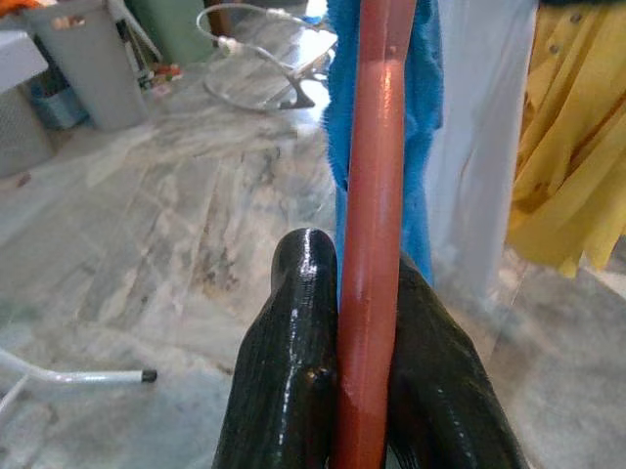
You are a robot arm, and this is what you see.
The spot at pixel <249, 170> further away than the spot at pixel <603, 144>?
Yes.
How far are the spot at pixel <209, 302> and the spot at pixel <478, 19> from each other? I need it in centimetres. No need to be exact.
84
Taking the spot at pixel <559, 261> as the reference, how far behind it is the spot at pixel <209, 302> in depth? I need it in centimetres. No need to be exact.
23
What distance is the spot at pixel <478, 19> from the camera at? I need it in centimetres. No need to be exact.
56
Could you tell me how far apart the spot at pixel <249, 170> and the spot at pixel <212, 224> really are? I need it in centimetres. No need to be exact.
29
